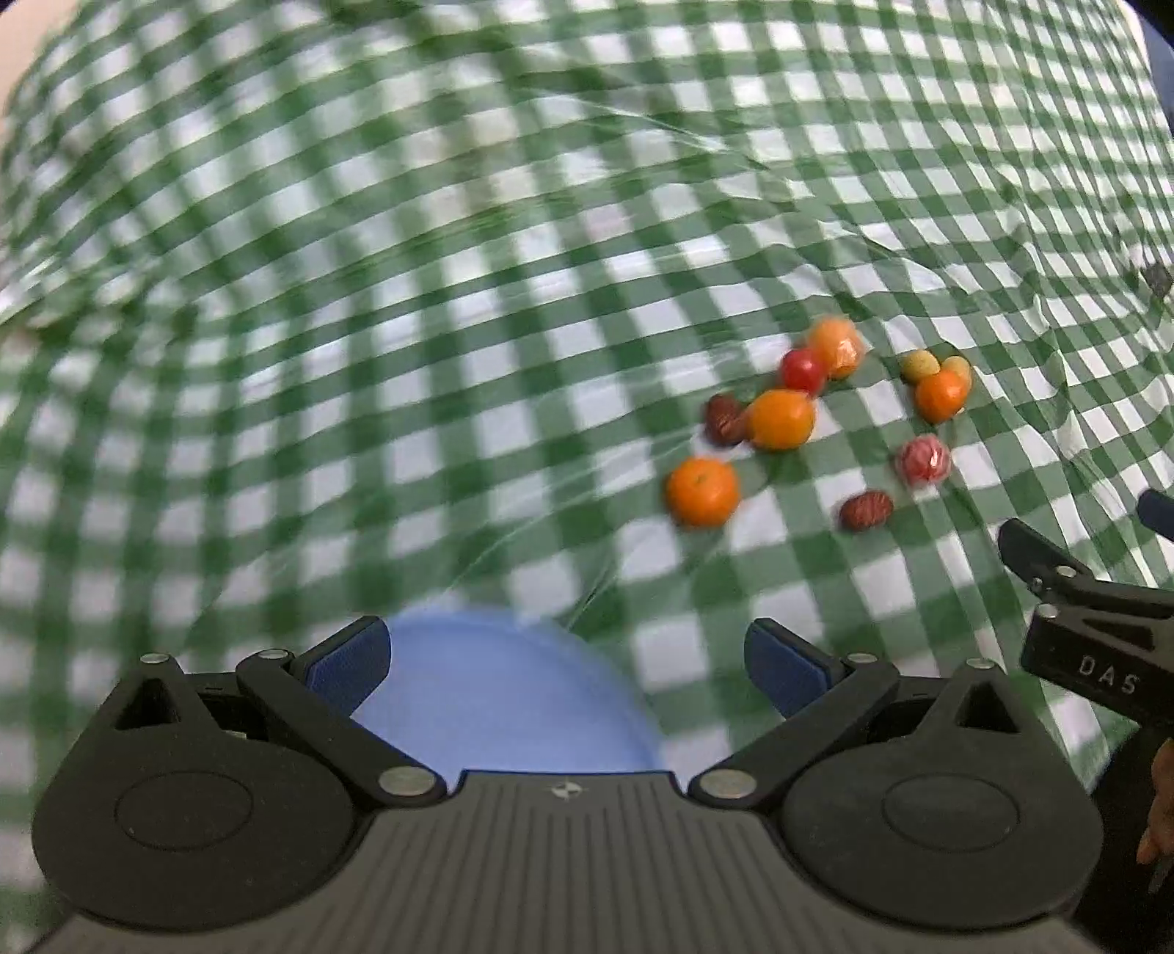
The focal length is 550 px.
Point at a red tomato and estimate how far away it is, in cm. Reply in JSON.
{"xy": [800, 372], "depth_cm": 30.7}
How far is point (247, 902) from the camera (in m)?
0.033
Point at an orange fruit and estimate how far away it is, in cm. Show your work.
Location: (703, 492)
Edges: (665, 492), (739, 492)
Size in the image = 739 - 665 = 74 px
Real size ≈ 3.9 cm
Depth = focal length × real size / size in the image = 550 × 3.9 / 74 = 29.0 cm
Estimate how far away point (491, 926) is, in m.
0.037
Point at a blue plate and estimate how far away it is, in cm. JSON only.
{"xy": [486, 690], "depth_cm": 24.6}
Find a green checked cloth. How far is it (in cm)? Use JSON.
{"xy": [376, 306], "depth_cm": 41.2}
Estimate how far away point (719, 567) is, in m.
0.272
